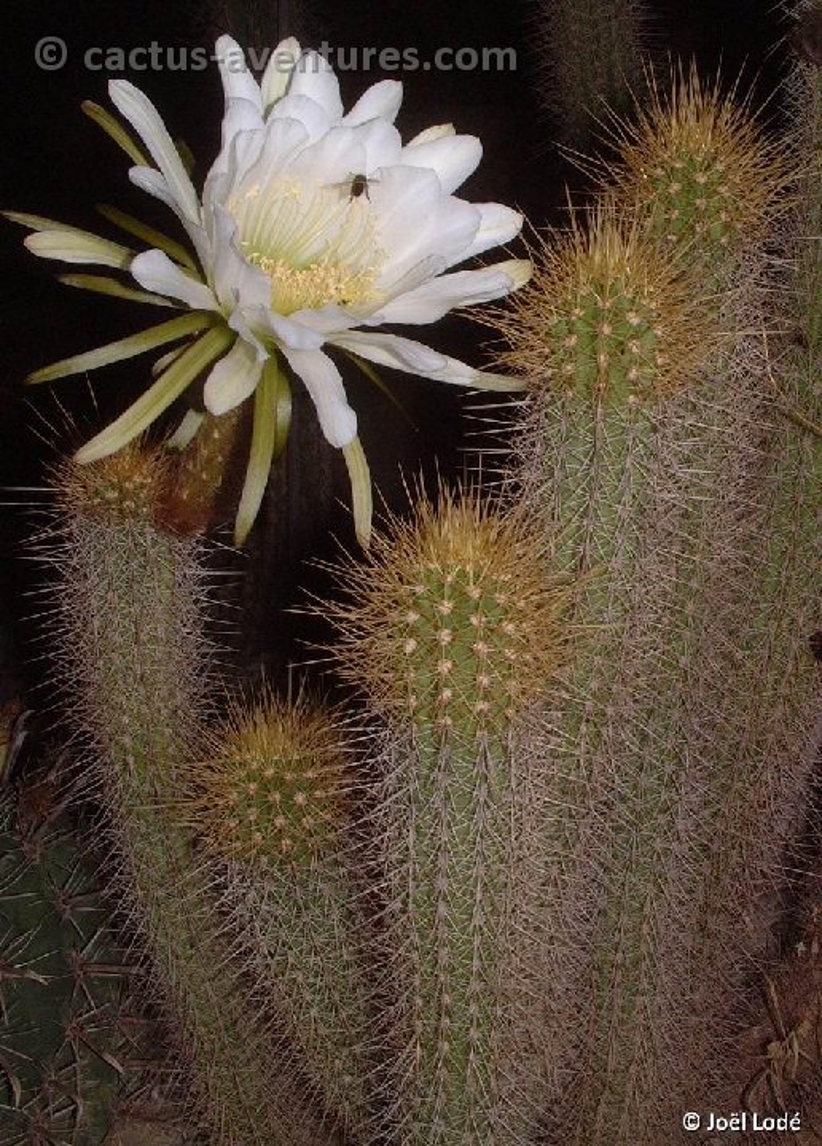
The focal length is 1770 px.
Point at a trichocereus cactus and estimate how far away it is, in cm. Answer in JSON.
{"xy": [642, 608], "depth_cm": 65.3}
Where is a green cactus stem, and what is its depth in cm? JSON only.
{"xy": [293, 887], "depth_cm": 67.9}
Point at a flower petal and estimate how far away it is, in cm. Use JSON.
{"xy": [407, 357], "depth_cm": 54.8}
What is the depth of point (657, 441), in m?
0.620
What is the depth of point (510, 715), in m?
0.586
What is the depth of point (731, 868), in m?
0.776
